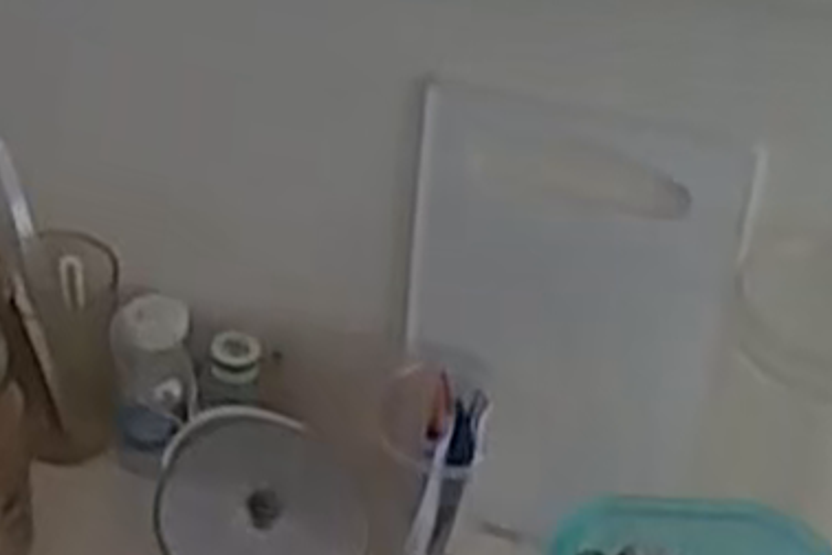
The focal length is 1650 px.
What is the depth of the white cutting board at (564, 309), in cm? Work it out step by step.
Edge pixels: (538, 100), (538, 539)
True span ~ 20.1 cm
Span in the image = 539 - 100 = 439 px
Distance = focal length * true span / span in the image = 1650 * 20.1 / 439 = 75.5 cm
